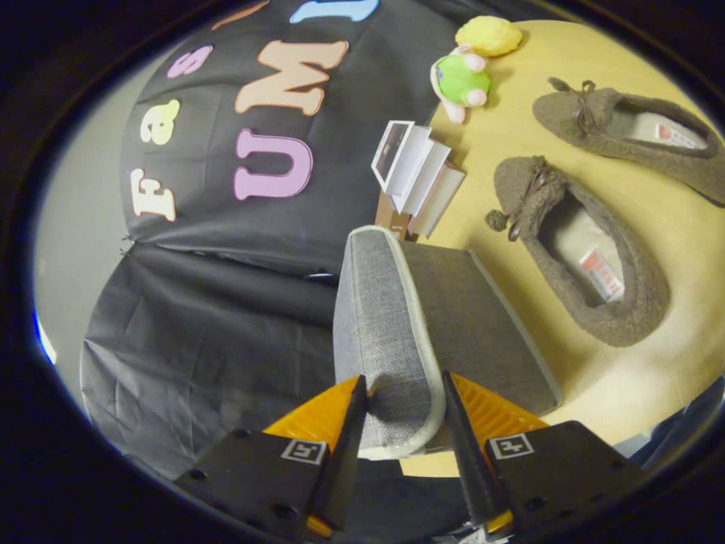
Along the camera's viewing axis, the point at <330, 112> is 66.3 cm out.
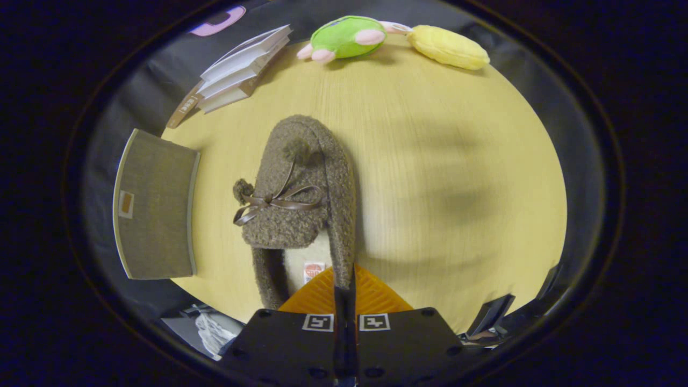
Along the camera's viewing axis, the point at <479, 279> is 14.5 cm out.
